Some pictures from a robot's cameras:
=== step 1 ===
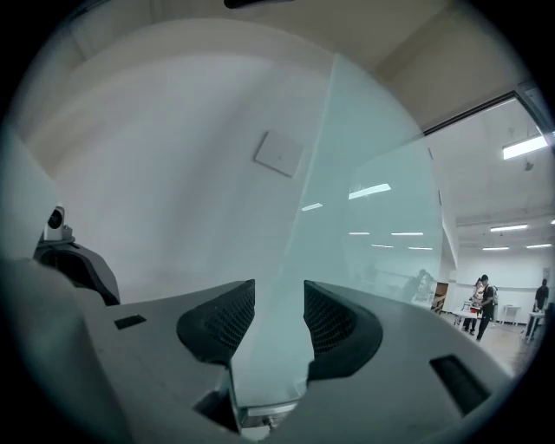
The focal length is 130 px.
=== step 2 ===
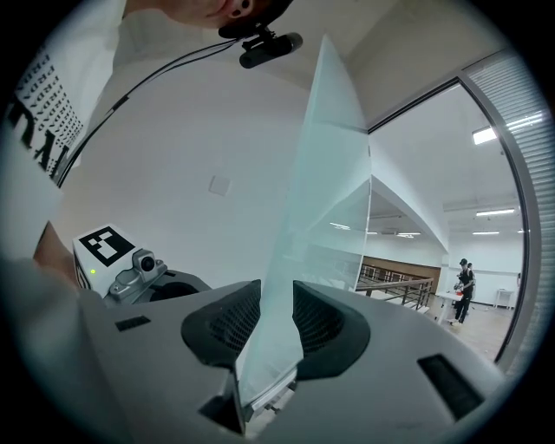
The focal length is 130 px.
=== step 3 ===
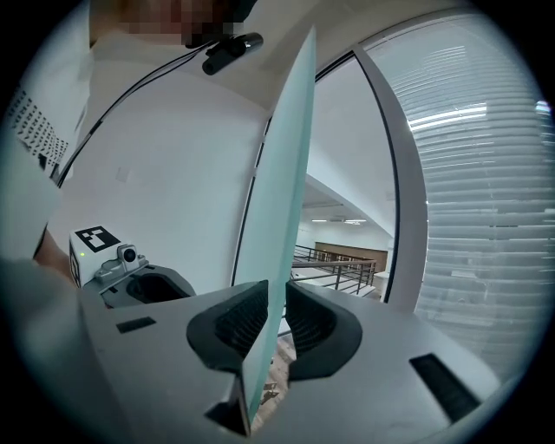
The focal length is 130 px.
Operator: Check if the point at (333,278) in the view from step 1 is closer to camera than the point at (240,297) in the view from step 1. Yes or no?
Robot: no
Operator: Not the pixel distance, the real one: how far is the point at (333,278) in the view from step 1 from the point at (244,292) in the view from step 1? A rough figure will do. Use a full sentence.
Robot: The distance separating the point at (333,278) in the view from step 1 and the point at (244,292) in the view from step 1 is roughly 27 centimeters.
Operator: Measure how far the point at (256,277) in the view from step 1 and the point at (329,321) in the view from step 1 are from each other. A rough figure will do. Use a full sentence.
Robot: The point at (256,277) in the view from step 1 and the point at (329,321) in the view from step 1 are 19 centimeters apart.
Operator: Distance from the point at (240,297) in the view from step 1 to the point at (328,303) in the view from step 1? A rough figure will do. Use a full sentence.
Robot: Going straight from the point at (328,303) in the view from step 1 to the point at (240,297) in the view from step 1 covers 6 centimeters.
